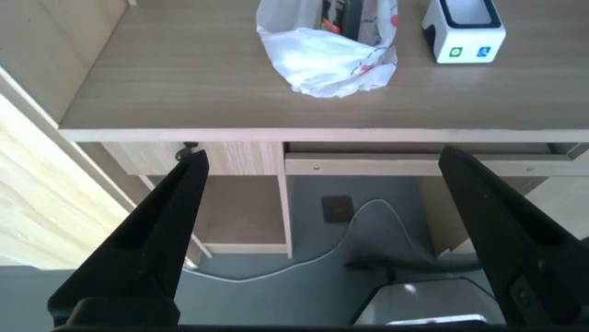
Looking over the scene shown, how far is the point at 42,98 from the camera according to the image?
0.403 m

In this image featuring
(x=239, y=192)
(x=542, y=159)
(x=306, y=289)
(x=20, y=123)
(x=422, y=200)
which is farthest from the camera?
(x=422, y=200)

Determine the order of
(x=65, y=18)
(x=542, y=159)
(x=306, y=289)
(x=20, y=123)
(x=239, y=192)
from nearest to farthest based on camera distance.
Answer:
(x=20, y=123) < (x=65, y=18) < (x=542, y=159) < (x=306, y=289) < (x=239, y=192)

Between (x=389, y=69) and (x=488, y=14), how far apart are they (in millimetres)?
191

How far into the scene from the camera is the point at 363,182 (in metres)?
1.182

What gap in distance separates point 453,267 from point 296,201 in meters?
0.568

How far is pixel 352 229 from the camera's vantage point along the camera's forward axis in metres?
1.075

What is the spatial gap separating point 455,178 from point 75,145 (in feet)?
1.737

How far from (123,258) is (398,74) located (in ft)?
1.626

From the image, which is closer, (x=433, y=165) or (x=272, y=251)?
(x=433, y=165)

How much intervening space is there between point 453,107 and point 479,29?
13.1 cm

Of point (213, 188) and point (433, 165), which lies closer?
point (433, 165)

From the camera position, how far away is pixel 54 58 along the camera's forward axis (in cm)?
42.1

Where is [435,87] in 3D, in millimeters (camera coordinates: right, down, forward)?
(216, -135, 473)

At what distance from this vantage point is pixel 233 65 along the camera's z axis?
0.498 meters

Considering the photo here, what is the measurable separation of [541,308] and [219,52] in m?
0.538

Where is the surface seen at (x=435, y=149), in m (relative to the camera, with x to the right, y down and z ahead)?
(0.239, -0.041, 0.522)

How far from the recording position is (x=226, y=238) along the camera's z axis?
95.7 centimetres

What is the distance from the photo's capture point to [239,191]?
3.446 feet

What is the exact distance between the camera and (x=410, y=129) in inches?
16.79

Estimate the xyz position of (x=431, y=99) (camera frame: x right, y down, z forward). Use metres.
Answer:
(0.203, -0.112, 0.458)

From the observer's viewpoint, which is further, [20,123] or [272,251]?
[272,251]

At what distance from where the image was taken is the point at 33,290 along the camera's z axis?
1.002 m
